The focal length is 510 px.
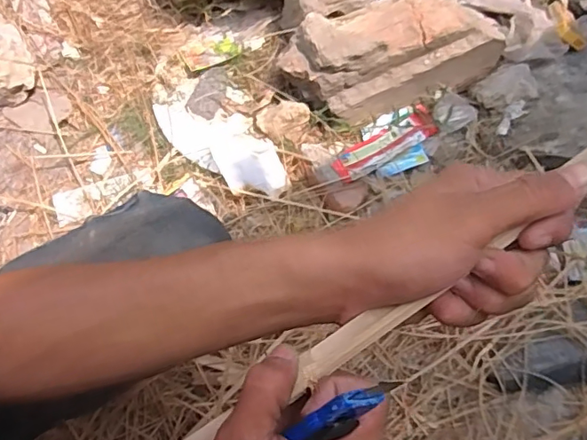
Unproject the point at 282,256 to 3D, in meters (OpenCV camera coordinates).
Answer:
(-0.007, 0.019, 0.264)

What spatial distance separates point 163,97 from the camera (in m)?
0.97

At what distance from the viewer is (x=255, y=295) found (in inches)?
10.75

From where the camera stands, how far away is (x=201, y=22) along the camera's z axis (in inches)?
40.33

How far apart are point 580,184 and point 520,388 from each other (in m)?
0.62

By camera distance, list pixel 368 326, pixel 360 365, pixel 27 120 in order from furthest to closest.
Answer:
pixel 27 120, pixel 360 365, pixel 368 326

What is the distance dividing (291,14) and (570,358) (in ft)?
2.31

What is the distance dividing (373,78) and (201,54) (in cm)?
33.6

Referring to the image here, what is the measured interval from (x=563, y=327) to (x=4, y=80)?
1.00 meters

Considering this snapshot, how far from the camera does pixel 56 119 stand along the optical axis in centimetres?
92.3

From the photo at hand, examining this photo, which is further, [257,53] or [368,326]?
[257,53]

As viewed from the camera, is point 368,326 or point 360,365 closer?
point 368,326

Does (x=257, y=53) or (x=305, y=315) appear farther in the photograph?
(x=257, y=53)

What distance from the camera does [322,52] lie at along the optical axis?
0.86m

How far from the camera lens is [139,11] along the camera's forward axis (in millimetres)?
1032

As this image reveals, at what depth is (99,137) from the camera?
3.039ft

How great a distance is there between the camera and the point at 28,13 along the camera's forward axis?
995mm

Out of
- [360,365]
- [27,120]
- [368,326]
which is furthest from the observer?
[27,120]

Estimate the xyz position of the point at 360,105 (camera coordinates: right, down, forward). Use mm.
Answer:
(106, -194, 927)

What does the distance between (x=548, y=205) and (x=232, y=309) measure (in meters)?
0.16

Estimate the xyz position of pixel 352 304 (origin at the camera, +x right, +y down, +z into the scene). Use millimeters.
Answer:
(29, 45, 271)

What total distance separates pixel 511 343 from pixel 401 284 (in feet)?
2.07

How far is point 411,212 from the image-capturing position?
9.92 inches
